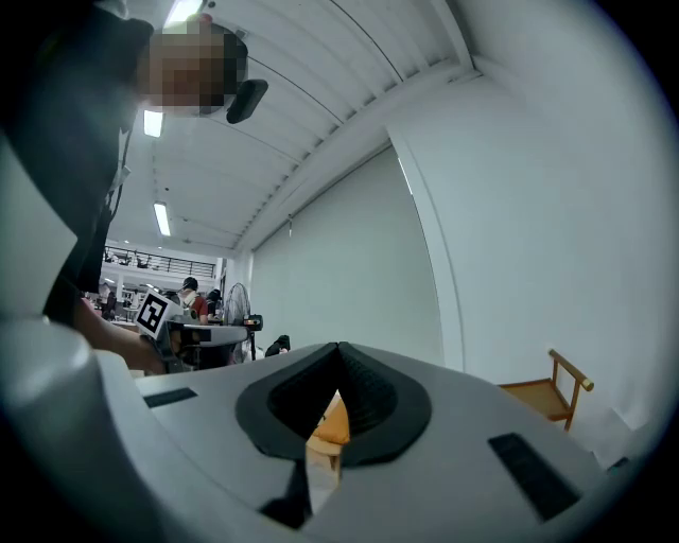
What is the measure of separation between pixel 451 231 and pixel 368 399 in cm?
91.6

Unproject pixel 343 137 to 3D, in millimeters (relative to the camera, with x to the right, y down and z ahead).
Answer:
(26, -1218, 1270)

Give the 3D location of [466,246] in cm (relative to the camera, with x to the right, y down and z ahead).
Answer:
(63.1, -10.2, 68.3)

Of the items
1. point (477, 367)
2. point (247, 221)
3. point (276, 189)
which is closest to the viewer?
point (477, 367)

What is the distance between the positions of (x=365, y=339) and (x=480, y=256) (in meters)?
0.983

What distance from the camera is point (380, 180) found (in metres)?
1.300

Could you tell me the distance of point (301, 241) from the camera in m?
2.024

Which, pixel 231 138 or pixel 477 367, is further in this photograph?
pixel 231 138

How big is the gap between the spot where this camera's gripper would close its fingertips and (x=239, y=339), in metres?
0.205

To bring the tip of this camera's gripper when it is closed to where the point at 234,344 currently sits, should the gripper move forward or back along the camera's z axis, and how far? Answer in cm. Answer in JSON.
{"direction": "forward", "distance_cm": 11.7}

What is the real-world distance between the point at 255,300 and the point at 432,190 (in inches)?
130.99

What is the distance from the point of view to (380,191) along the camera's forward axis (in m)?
1.289

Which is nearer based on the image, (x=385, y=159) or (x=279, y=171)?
(x=385, y=159)

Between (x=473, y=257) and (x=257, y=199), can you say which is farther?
(x=257, y=199)

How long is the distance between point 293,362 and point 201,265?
7152 mm

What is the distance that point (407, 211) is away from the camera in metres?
1.105

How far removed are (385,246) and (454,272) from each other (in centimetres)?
57.3

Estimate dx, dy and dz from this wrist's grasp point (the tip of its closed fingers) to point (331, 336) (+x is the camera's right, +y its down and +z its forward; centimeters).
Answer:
(-7.8, 61.5, 135.6)

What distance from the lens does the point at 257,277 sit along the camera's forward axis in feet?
9.955

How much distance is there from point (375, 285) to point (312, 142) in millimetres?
1693

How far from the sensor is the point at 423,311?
95.2 centimetres

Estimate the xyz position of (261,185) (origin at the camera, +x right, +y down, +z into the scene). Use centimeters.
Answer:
(-114.1, -118.6, 204.6)

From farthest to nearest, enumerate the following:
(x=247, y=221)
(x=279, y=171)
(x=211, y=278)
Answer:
1. (x=211, y=278)
2. (x=247, y=221)
3. (x=279, y=171)

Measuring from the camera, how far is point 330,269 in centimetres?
158.6

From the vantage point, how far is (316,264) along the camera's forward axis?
68.69 inches

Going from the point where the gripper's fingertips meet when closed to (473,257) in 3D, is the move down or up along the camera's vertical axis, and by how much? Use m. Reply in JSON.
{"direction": "up", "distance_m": 0.101}

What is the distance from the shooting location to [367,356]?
3.28 inches
